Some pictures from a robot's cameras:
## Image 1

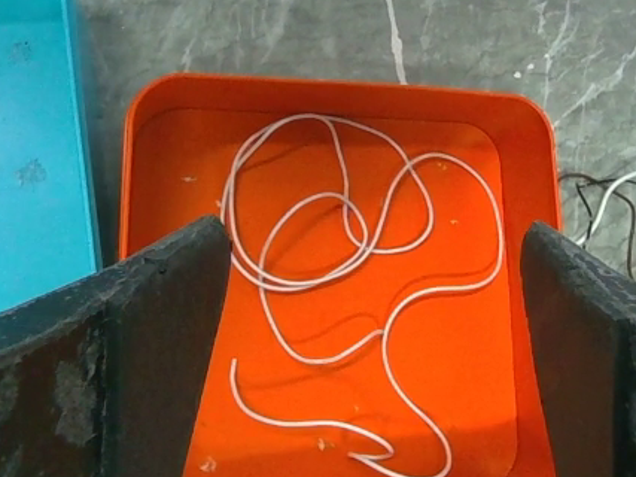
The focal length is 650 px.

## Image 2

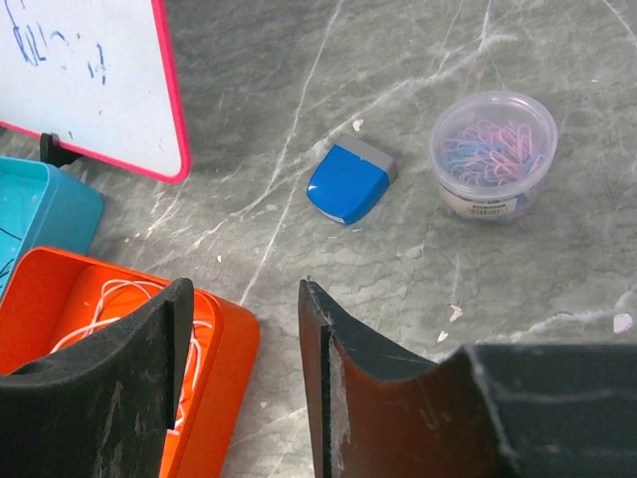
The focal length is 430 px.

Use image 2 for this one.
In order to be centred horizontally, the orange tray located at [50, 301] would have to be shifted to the right.
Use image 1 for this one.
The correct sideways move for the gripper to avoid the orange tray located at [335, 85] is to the right.
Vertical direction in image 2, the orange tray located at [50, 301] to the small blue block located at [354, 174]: up.
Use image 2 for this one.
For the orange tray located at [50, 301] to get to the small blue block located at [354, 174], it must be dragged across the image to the right.
